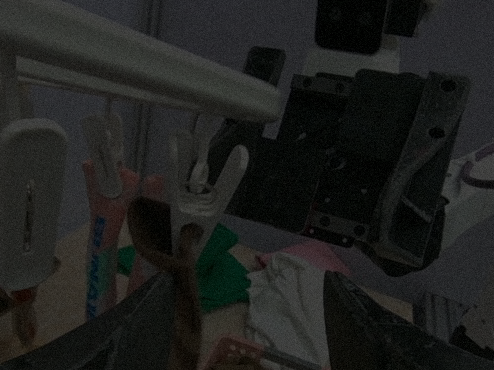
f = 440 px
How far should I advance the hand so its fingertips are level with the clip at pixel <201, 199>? Approximately 3.9cm.
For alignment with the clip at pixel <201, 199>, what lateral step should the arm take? Estimate: 1.8cm to the left.
